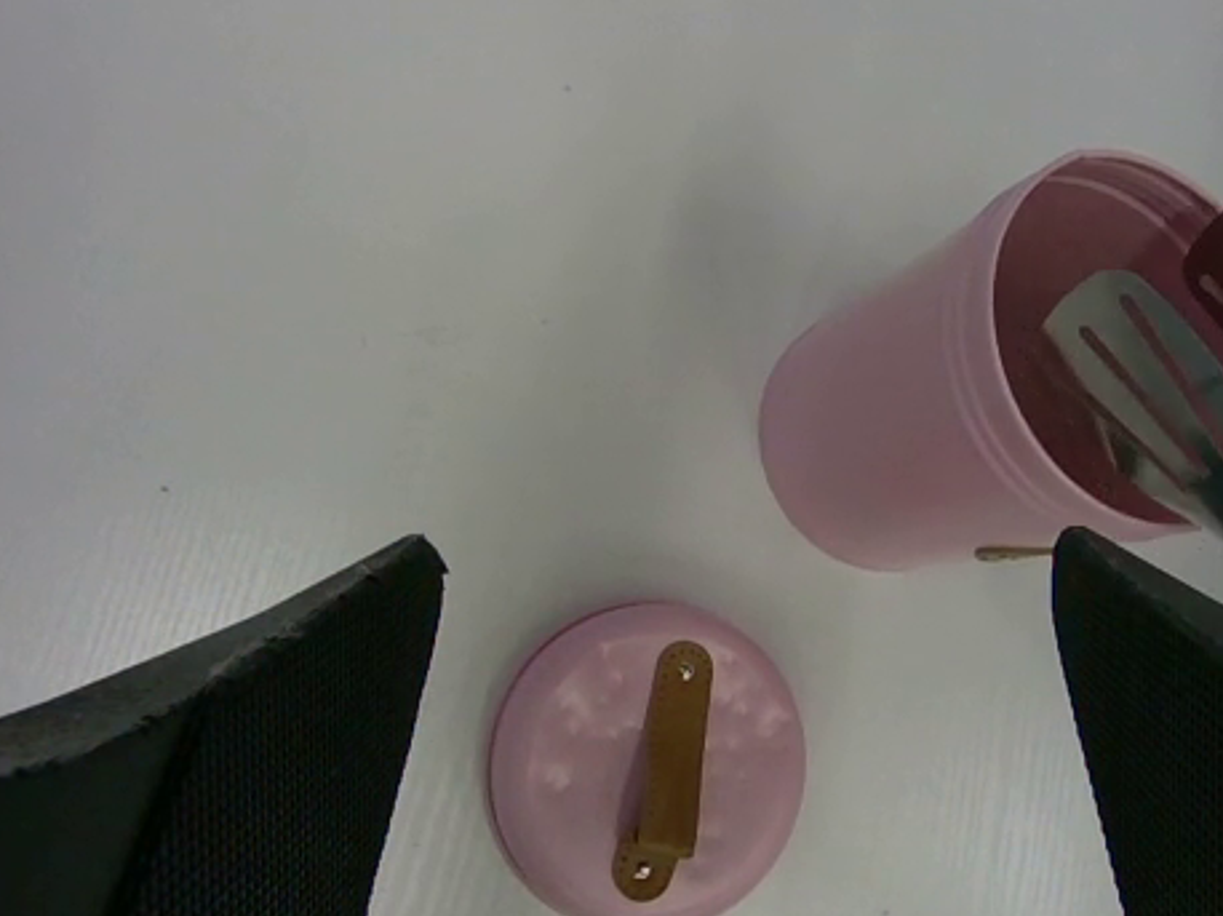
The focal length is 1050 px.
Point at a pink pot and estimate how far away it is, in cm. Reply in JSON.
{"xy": [925, 444], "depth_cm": 29.4}
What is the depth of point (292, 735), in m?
0.10
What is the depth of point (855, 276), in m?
0.43
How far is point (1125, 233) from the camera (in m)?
0.31
